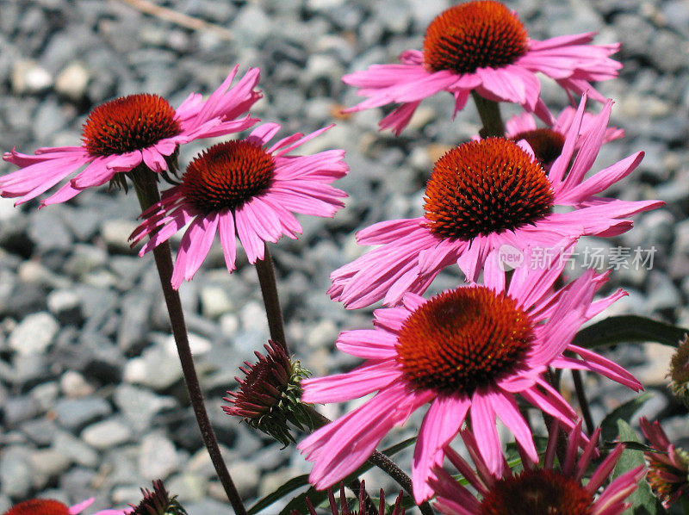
Looking at this photo, what's the depth of the pink petal @ (436, 440)? [millimeters] Reply in plain English.
I'd say 309 millimetres.

How wide is the bristly seed head @ (462, 341) from the gripper's point of view? [millimeters] Reply in plain English.
Close to 38 millimetres.

Tell me the distance between the flower stem @ (271, 299) and the narrow pink petal @ (354, 436). [millimeters] Reply in plain English.
About 93 millimetres, straight-line.

To pick up the flower stem @ (271, 299), how wide is it across? [millimeters] Reply in plain English.
Approximately 5 millimetres.

